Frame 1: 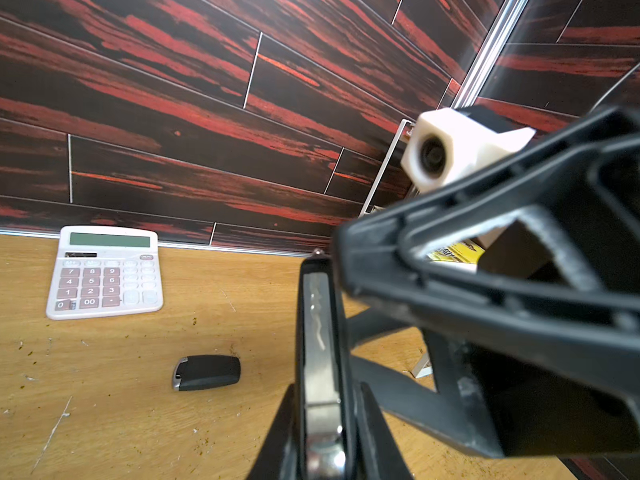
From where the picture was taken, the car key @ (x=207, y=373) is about 324 millimetres away.
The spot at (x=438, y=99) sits 671 millimetres from the camera.
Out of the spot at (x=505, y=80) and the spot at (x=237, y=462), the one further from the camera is the spot at (x=505, y=80).
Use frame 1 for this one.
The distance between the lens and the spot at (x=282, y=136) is 542 millimetres.
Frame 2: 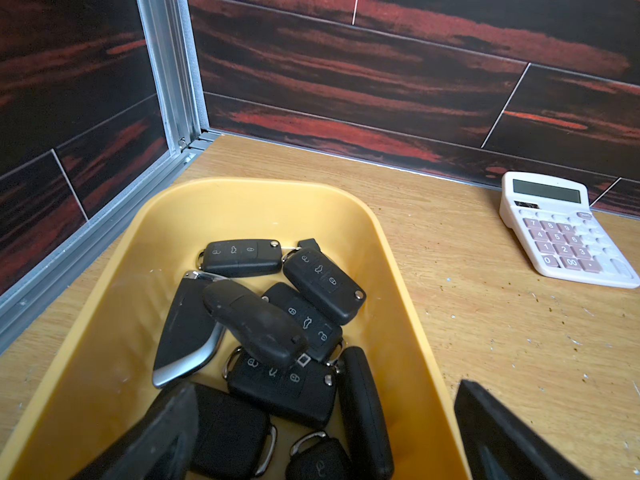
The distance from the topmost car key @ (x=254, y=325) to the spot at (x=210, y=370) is 44 millimetres.
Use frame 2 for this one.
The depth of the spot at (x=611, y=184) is 429 millimetres.
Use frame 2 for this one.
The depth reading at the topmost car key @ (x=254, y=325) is 162 millimetres.
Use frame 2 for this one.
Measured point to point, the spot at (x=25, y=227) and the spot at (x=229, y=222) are 187 millimetres apart.
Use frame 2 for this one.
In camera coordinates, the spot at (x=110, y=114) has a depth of 325 millimetres.
